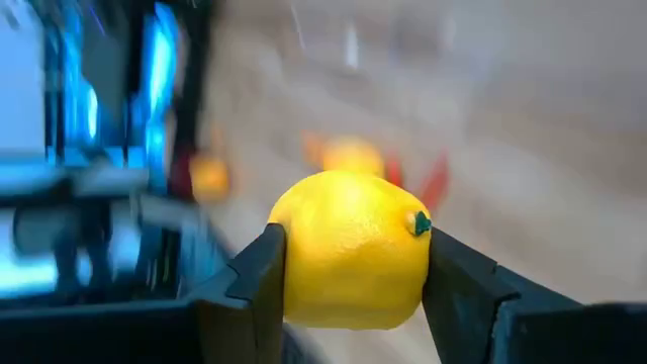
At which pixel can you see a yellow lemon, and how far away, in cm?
[349,248], 8.7 cm

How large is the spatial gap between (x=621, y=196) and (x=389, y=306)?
0.213m

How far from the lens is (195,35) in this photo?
1.979 ft

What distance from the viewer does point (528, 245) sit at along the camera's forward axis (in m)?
0.249

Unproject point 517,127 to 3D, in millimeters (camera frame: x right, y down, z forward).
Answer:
(146, -43, 256)

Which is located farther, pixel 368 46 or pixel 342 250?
pixel 368 46

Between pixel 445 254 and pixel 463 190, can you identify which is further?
pixel 463 190

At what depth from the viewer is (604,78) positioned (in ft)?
0.717

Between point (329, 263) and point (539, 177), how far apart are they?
22.5 centimetres

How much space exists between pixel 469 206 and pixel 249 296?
0.843 ft

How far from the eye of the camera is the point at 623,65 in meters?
0.212

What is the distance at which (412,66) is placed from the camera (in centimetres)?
31.9

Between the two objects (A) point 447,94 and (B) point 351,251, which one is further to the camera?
(A) point 447,94

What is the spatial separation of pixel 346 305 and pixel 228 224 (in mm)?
521

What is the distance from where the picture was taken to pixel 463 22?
11.19 inches

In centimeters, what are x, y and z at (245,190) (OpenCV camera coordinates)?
(-13.9, 1.2, 53.6)

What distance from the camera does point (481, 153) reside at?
0.274 metres

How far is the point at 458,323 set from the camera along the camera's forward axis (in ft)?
0.248
